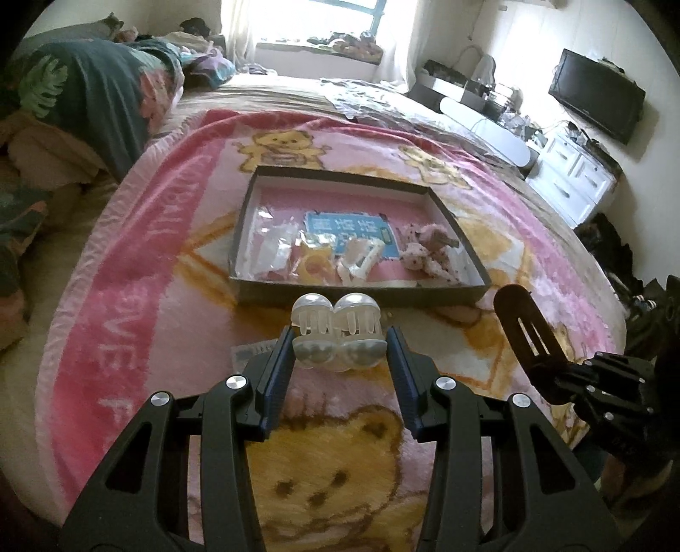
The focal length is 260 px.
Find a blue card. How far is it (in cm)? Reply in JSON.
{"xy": [345, 225], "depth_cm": 35.5}
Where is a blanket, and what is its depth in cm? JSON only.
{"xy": [147, 317], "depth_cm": 20.7}
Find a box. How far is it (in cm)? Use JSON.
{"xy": [289, 190], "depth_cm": 38.7}
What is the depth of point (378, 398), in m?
0.205
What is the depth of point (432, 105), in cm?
211.0
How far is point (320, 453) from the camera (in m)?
0.163
